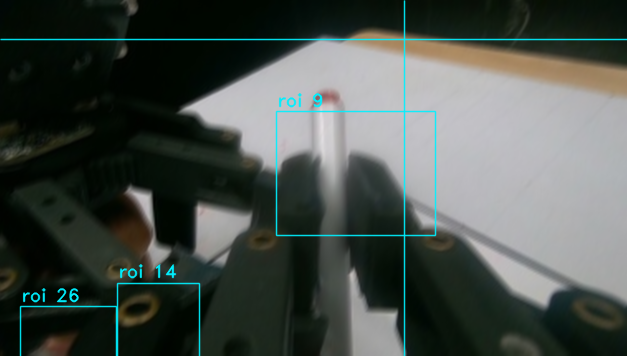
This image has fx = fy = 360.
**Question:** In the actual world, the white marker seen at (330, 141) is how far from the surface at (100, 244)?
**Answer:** 6.1 cm.

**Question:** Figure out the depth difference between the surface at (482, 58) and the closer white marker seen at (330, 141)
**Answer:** 36.3 cm.

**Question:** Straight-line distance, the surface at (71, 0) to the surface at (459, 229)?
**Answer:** 24.0 cm.

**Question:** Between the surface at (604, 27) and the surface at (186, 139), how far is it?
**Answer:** 189.9 cm.

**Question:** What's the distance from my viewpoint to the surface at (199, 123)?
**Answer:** 14.4 cm.

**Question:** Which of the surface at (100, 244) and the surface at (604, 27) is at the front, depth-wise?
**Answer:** The surface at (100, 244).

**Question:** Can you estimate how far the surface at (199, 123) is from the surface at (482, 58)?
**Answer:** 43.3 cm.

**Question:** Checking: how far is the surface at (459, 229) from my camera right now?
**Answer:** 24.4 cm.

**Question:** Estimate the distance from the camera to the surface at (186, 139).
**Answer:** 14.2 cm.

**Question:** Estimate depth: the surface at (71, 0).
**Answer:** 12.2 cm.

